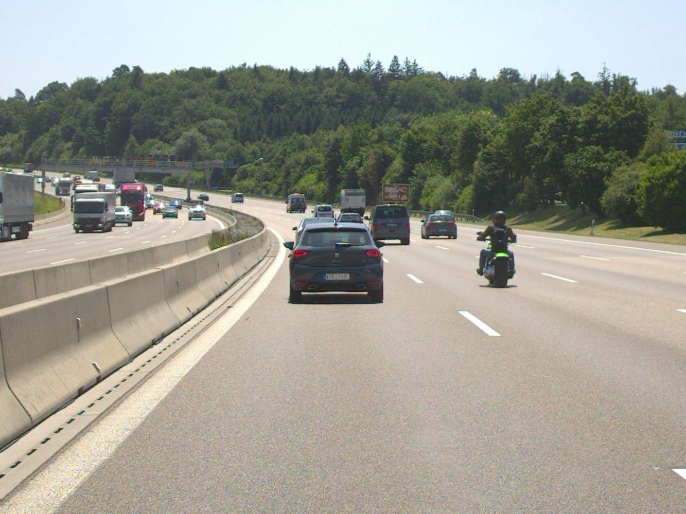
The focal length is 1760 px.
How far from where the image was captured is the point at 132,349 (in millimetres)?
17775

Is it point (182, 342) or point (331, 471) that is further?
point (182, 342)

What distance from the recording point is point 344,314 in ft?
88.7

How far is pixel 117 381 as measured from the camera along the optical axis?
16200 millimetres

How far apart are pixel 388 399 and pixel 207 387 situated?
6.09 ft

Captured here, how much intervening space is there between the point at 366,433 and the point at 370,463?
1.45 metres

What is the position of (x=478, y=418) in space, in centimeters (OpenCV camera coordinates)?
(103, 122, 1339)

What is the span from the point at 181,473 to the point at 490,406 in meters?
4.30

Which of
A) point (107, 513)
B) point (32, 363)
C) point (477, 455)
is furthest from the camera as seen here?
point (32, 363)

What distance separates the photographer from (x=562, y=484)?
402 inches

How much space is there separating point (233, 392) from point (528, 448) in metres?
4.06

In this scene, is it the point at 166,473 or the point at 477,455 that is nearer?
the point at 166,473

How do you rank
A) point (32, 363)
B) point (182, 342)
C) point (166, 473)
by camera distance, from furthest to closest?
point (182, 342), point (32, 363), point (166, 473)

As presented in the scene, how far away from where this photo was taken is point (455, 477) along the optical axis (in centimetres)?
1025

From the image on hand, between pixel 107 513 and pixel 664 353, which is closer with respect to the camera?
pixel 107 513

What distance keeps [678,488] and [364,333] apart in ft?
43.0

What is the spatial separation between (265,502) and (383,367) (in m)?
8.39

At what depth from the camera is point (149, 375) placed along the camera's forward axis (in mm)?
16949

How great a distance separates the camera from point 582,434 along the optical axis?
1242 centimetres

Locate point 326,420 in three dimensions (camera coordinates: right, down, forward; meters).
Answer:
(-0.13, 1.21, 13.15)

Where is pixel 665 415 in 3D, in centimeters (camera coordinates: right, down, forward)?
(249, 121, 1362)

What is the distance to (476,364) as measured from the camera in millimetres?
17973

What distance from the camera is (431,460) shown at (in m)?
11.0
